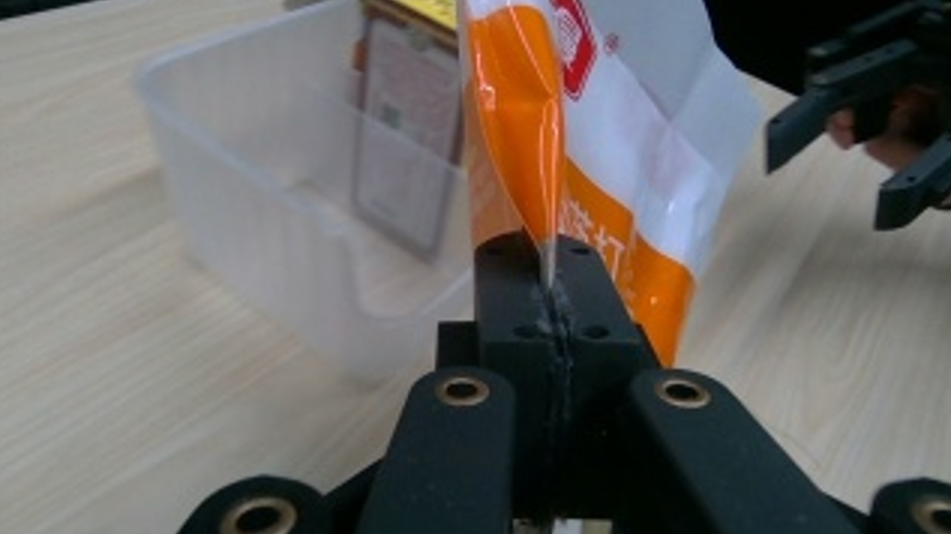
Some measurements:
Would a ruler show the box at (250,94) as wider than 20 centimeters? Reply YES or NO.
NO
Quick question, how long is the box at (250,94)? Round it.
17 centimeters
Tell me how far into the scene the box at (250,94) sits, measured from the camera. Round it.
31 centimeters
